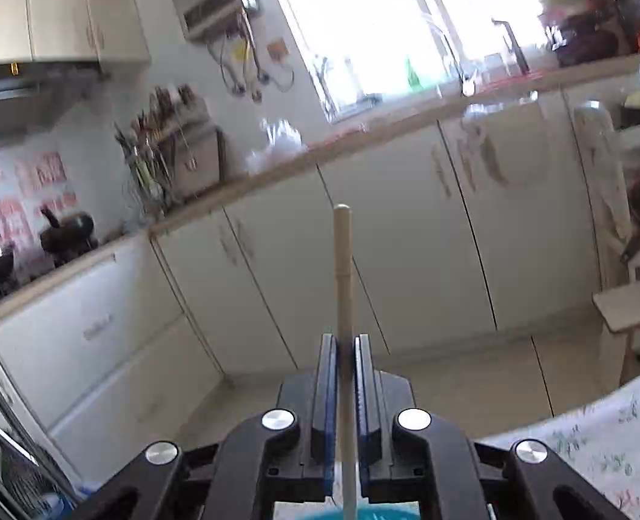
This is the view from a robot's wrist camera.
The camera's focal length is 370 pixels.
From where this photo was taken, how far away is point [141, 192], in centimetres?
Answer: It's about 178.1 centimetres away.
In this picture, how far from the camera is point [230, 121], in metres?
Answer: That's 1.666 metres.
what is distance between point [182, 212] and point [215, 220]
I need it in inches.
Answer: Roughly 5.7 inches in a straight line.
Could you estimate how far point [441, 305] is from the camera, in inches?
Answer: I'd estimate 44.8 inches.
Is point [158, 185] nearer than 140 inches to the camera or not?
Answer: Yes
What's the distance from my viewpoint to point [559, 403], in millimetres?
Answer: It's about 769 millimetres away.
